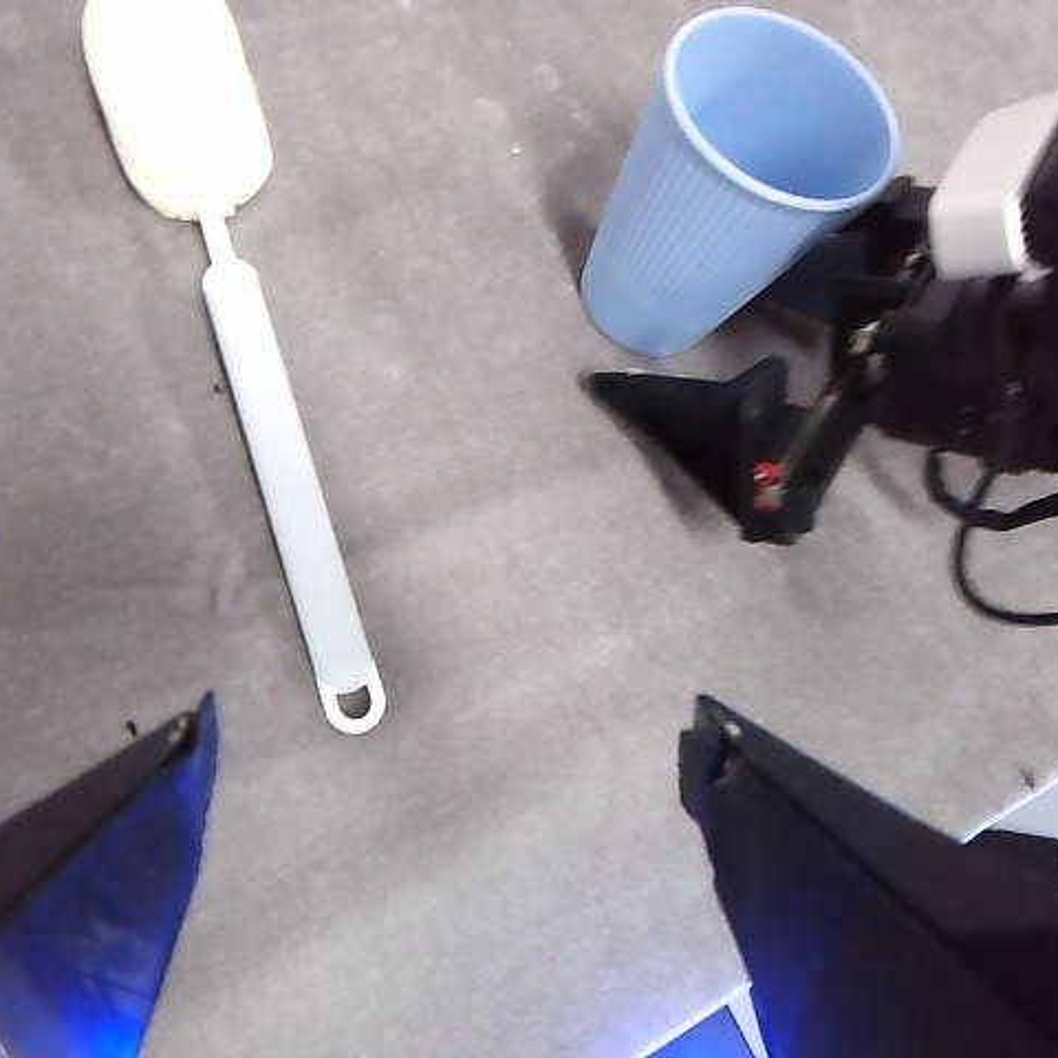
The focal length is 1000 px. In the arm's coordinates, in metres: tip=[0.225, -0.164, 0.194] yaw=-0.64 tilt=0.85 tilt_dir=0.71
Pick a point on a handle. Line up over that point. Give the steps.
Handle: pixel (344, 673)
Spot straight below the gripper: (303, 899)
Offset right in the picture ~ 0.007 m
Offset up in the picture ~ 0.065 m
Picture right, in the arm's axes = (cos(yaw), sin(yaw)) = (cos(-0.64), sin(-0.64)) = (0.802, -0.597)
Picture up, in the arm's axes = (-sin(yaw), cos(yaw)) = (0.597, 0.802)
Move = offset right * picture right + offset up * picture up = 0.007 * (0.802, -0.597) + 0.065 * (0.597, 0.802) = (0.044, 0.048) m
Goal = tip + move = (0.225, -0.164) + (0.044, 0.048) = (0.269, -0.116) m
Length of the move = sqrt(0.044**2 + 0.048**2) = 0.065 m
Already lined up (within 0.02 m)? 0.065 >= 0.02, so no
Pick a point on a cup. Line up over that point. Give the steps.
Cup: pixel (768, 133)
Spot straight below the gripper: (303, 899)
Offset right in the picture ~ 0.139 m
Offset up in the picture ~ 0.251 m
Picture right, in the arm's axes = (cos(yaw), sin(yaw)) = (cos(-0.64), sin(-0.64)) = (0.802, -0.597)
Picture up, in the arm's axes = (-sin(yaw), cos(yaw)) = (0.597, 0.802)
Move = offset right * picture right + offset up * picture up = 0.139 * (0.802, -0.597) + 0.251 * (0.597, 0.802) = (0.261, 0.118) m
Goal = tip + move = (0.225, -0.164) + (0.261, 0.118) = (0.486, -0.046) m
Length of the move = sqrt(0.261**2 + 0.118**2) = 0.286 m
Already lined up (within 0.02 m)? 0.286 >= 0.02, so no
